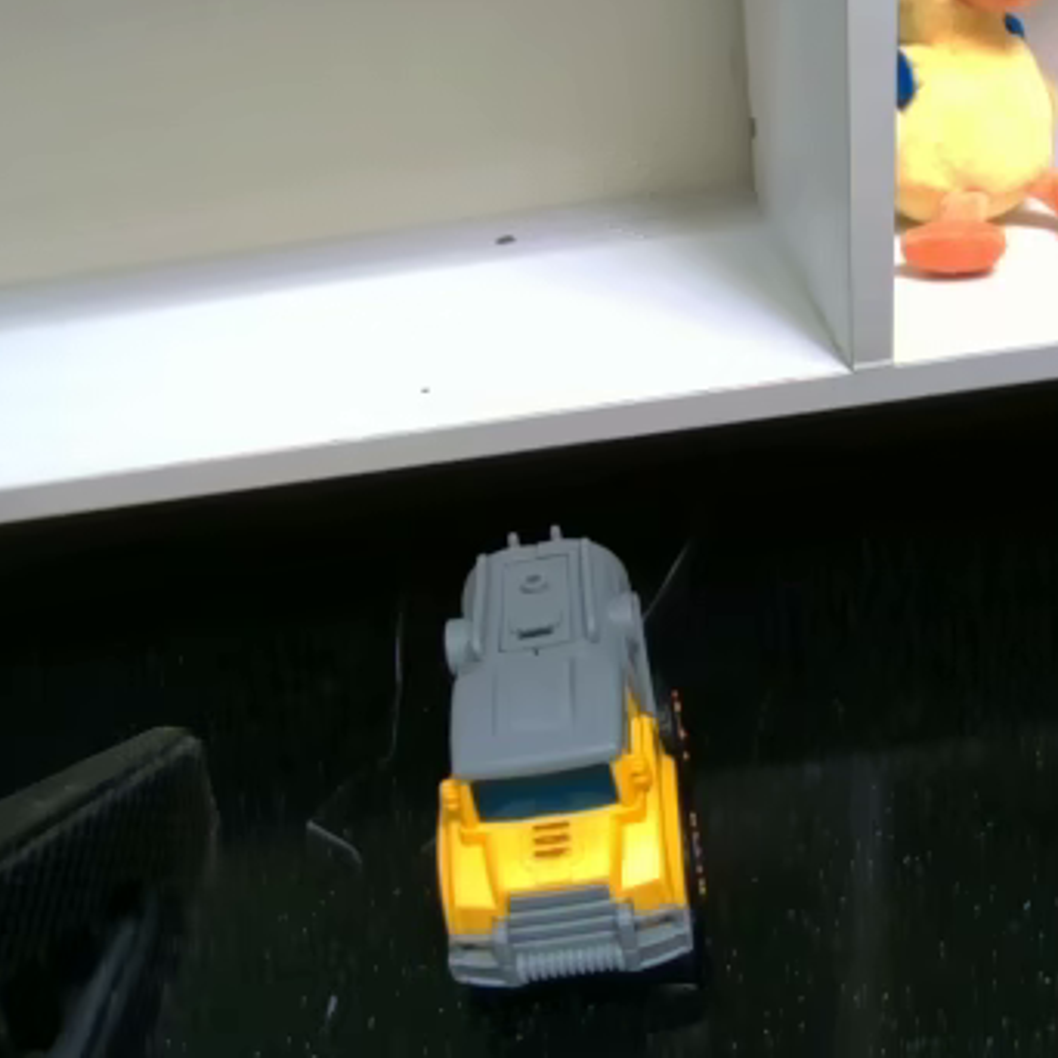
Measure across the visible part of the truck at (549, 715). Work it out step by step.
Actual size ≈ 10.9 cm
Edges: (530, 545), (580, 975)
Size in the image = √((580 - 530)² + (975 - 545)²) = 433 px
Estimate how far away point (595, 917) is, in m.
0.220
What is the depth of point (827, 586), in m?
0.368
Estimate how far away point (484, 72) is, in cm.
43.3
